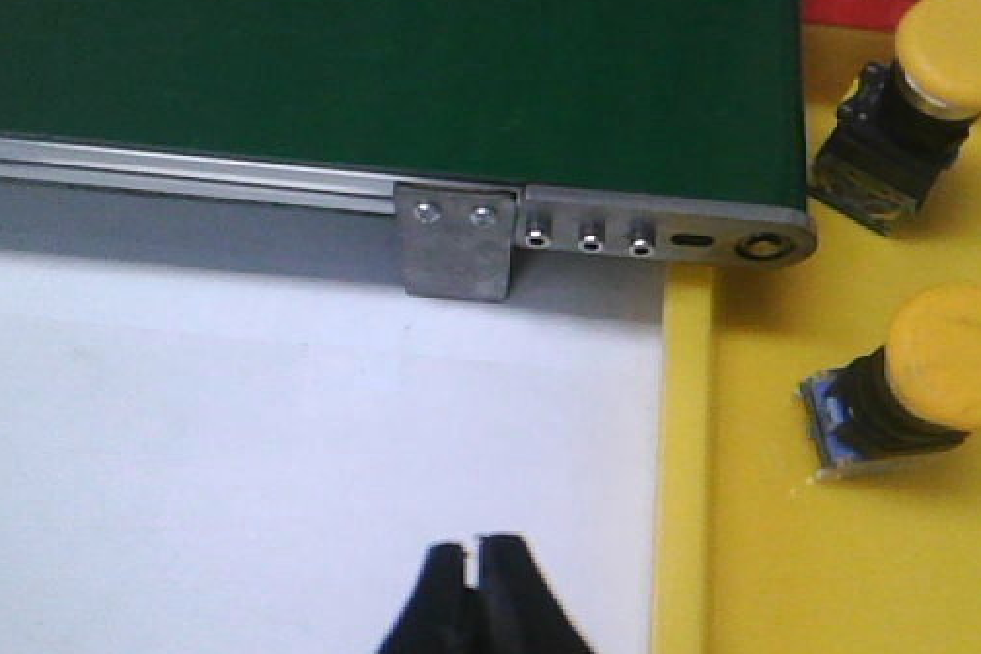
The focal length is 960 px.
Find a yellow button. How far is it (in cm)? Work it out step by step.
Pixel: (966, 364)
Endpoints: (964, 285), (964, 431)
Apparent size = 431 - 285 = 146 px
Real size: about 3.7 cm
Distance = focal length * real size / apparent size = 960 * 3.7 / 146 = 24.3 cm
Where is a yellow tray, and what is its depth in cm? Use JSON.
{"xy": [878, 647], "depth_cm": 28.1}
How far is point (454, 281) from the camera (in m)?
0.30
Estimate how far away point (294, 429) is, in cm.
30.1
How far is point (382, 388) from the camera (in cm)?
30.7
